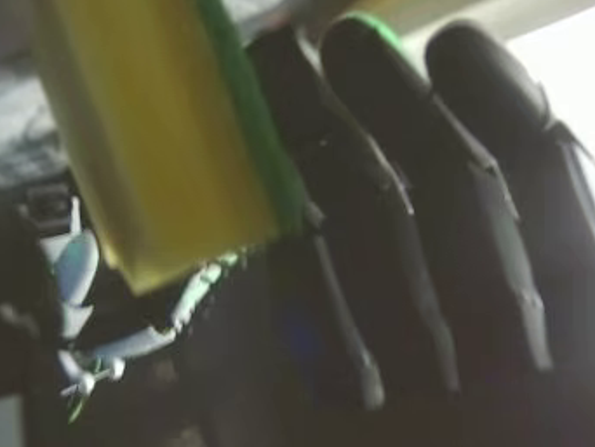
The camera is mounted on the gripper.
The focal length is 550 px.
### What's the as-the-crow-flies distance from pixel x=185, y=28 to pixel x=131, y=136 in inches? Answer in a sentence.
They're about 0.9 inches apart.

